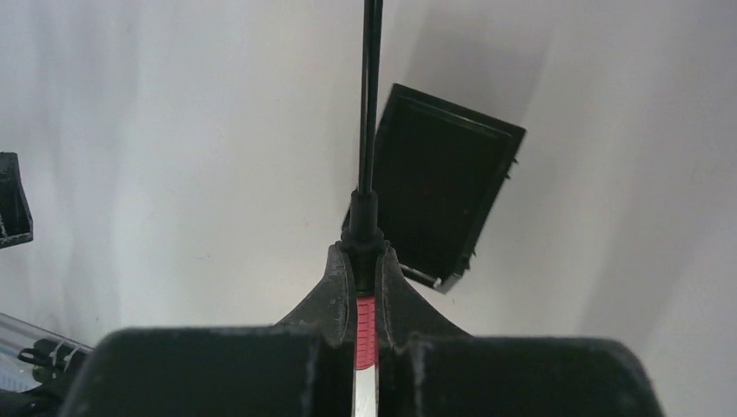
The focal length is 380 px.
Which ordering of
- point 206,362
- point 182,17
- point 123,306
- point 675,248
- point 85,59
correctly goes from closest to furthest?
point 206,362
point 675,248
point 182,17
point 85,59
point 123,306

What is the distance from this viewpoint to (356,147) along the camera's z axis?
41.2cm

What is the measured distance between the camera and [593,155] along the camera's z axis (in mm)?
367

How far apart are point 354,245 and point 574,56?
1.109ft

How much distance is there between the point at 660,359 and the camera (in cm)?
39.2

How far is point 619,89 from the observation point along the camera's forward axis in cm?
35.1

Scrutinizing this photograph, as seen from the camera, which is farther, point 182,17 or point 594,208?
point 182,17

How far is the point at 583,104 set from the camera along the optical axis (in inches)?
14.17

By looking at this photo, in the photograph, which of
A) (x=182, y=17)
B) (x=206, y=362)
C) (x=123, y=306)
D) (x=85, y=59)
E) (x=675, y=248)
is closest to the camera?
(x=206, y=362)

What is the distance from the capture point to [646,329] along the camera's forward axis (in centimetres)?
38.9

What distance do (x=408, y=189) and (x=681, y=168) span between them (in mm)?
263

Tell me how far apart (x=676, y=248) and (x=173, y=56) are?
582mm

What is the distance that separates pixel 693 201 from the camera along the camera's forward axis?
35.8 centimetres

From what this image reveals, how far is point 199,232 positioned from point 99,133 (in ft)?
0.60

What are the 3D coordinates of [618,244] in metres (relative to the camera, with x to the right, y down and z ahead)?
(0.251, 0.037, 0.379)

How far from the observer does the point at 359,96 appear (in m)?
0.40

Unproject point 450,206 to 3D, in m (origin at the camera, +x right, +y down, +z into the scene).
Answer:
(0.072, -0.002, 0.344)

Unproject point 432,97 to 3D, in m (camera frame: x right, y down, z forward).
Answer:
(0.050, -0.091, 0.306)

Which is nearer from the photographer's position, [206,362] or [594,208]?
[206,362]

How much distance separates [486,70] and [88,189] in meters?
0.52

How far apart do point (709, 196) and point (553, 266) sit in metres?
0.15

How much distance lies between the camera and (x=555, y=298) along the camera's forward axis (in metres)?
0.40

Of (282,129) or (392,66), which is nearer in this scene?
(392,66)
